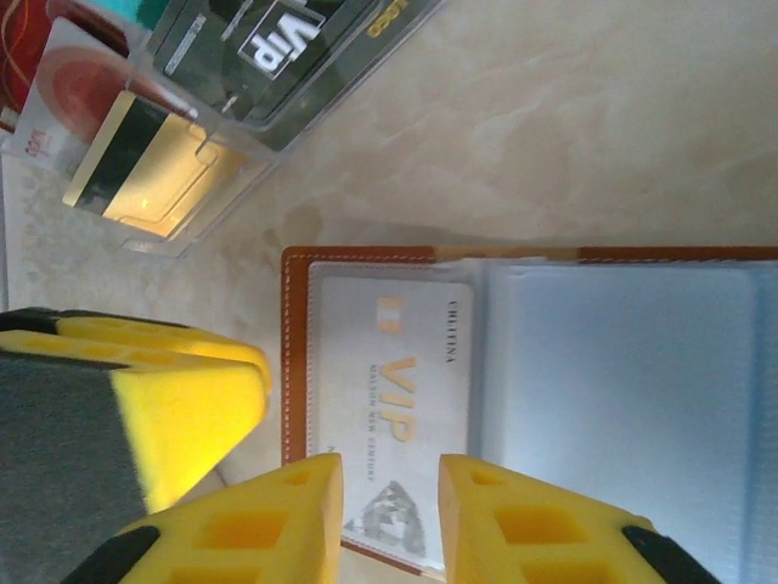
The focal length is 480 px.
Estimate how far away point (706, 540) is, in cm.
9.8
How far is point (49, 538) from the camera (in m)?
0.101
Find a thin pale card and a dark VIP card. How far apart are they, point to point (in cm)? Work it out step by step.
Thin pale card: pixel (390, 340), depth ≈ 15.2 cm
Dark VIP card: pixel (244, 55), depth ≈ 16.4 cm
Gap in the image plane ≈ 10.9 cm
Depth gap = 16.4 − 15.2 = 1.2 cm
Straight-line distance = √(gap in the image plane² + depth gap²) = √(10.9² + 1.2²) = 11.0 cm
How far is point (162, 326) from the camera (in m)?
0.155
